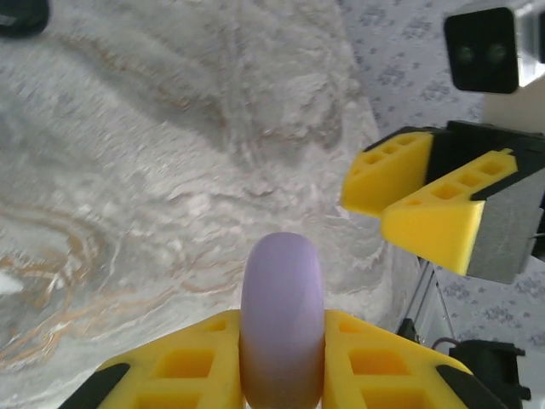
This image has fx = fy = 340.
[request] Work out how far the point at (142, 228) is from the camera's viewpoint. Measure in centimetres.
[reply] It's 21.8 cm away.
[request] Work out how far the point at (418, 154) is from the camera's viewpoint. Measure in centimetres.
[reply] It's 19.0 cm away.
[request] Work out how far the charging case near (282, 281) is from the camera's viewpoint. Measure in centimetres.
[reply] It's 7.6 cm away.
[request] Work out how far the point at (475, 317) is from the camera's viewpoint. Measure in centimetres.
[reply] It's 69.5 cm away.
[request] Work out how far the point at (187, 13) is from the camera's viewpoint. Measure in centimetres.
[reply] It's 28.8 cm away.
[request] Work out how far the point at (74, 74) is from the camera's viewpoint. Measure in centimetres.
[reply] It's 20.2 cm away.
